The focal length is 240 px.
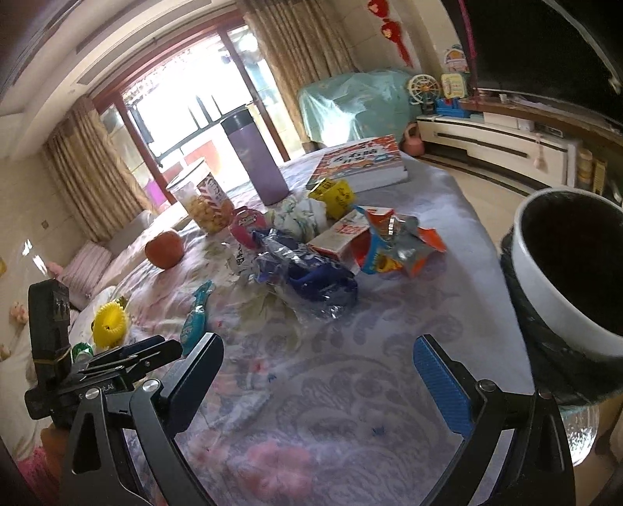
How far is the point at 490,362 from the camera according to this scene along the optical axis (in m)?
0.109

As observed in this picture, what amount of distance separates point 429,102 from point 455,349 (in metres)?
1.786

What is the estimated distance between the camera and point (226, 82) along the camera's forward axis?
7.786ft

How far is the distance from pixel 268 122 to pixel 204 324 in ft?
7.724

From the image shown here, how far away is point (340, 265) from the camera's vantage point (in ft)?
0.577

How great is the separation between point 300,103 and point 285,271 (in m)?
2.256

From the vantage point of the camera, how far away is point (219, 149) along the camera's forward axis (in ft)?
9.521

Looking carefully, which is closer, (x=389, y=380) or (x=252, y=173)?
(x=389, y=380)

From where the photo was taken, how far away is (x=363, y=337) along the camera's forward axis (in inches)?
6.51

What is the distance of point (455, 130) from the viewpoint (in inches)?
43.73

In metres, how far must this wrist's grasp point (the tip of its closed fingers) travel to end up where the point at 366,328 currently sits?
0.055

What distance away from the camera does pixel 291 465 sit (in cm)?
11.1

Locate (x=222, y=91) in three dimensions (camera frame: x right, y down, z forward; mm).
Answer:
(-1281, -2427, 2456)

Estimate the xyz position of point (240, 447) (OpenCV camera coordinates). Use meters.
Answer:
(-0.054, 0.127, 0.129)

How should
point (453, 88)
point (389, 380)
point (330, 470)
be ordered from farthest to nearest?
point (453, 88)
point (389, 380)
point (330, 470)

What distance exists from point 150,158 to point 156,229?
964 millimetres

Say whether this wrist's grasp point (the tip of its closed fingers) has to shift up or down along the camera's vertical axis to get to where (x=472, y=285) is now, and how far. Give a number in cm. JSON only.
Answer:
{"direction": "up", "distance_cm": 2.4}

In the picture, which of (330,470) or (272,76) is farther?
(272,76)

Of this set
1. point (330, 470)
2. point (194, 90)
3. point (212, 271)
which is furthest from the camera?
point (194, 90)

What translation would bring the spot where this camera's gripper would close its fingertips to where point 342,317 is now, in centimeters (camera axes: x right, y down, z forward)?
(1.9, 0.3, 5.7)

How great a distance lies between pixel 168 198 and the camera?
2014 mm

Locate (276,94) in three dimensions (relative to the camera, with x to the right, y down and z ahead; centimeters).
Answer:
(-38.6, -169.3, 187.7)

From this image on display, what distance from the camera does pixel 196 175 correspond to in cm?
40.0

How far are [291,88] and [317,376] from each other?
2.393m

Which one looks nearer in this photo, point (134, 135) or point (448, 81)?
point (448, 81)

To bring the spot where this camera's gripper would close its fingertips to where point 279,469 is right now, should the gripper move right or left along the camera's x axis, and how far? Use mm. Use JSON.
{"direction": "left", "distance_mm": 24}

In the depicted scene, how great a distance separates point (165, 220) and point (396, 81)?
2.008m
